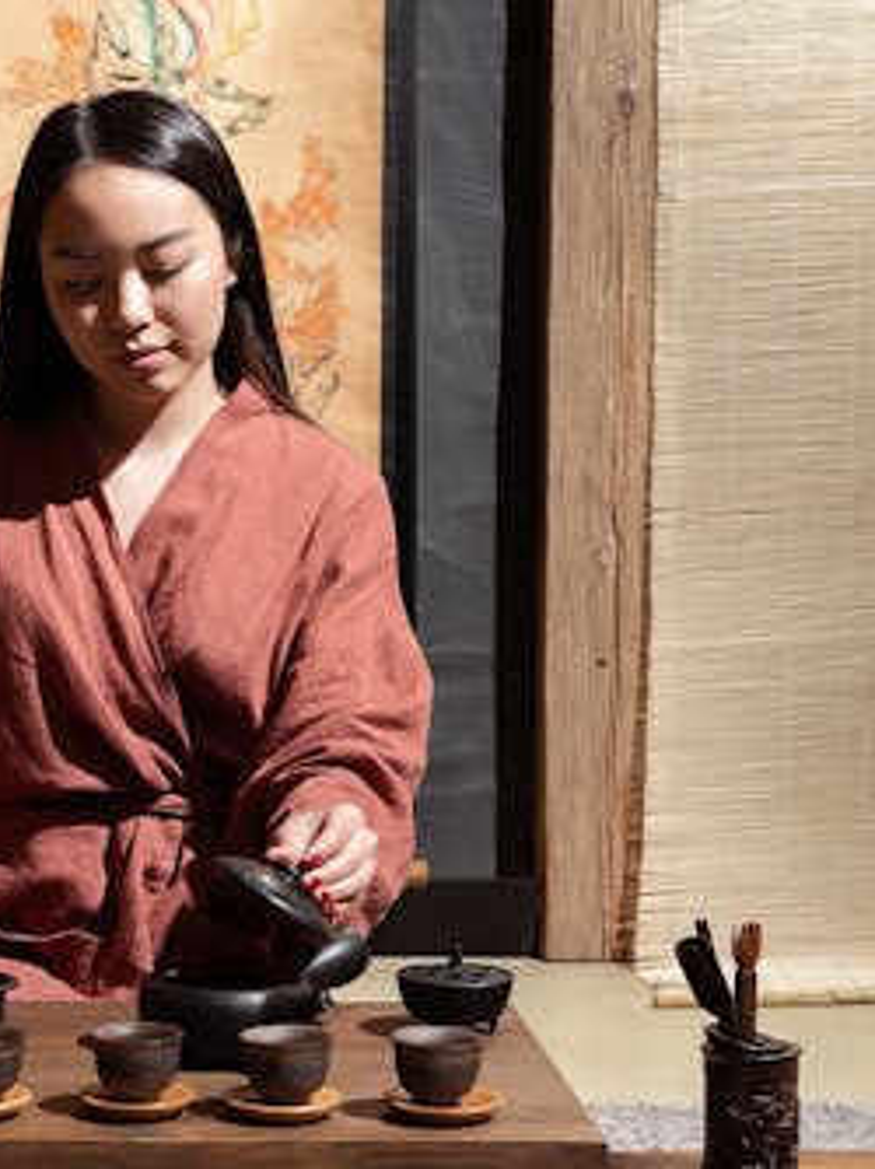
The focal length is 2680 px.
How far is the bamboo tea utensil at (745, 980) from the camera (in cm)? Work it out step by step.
Edges: (747, 921), (746, 1040)
Actual span ~ 10.9 cm
Span in pixels = sqrt((747 - 746)**2 + (1040 - 921)**2) = 119 px
Distance = focal length * actual span / span in pixels = 2680 * 10.9 / 119 = 245.5 cm
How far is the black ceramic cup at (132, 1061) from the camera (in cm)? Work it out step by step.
Edges: (81, 1043), (182, 1043)
Actual span ~ 9.1 cm
Span in pixels = 182 - 81 = 101 px
Distance = focal length * actual span / span in pixels = 2680 * 9.1 / 101 = 241.5 cm
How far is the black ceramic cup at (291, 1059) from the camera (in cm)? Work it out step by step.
Edges: (241, 1059), (331, 1059)
Actual span ~ 8.2 cm
Span in pixels = 331 - 241 = 90 px
Distance = focal length * actual span / span in pixels = 2680 * 8.2 / 90 = 244.2 cm
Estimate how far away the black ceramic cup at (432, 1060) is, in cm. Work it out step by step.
Edges: (391, 1046), (485, 1046)
Actual span ~ 8.6 cm
Span in pixels = 485 - 391 = 94 px
Distance = focal length * actual span / span in pixels = 2680 * 8.6 / 94 = 245.2 cm
